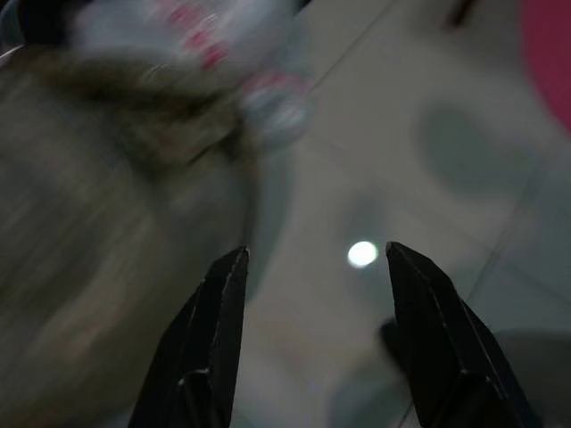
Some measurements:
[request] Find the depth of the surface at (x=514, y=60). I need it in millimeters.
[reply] Estimated at 929 millimeters.
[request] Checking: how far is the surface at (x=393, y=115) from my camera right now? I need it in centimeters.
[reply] I'd say 88.5 centimeters.
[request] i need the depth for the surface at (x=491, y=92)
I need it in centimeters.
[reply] Maybe 91.3 centimeters.
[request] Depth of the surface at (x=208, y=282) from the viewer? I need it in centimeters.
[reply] I'd say 9.2 centimeters.
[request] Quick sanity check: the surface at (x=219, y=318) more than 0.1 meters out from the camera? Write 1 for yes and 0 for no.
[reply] 0
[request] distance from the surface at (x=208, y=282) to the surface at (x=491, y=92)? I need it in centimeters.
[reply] roughly 102.7 centimeters
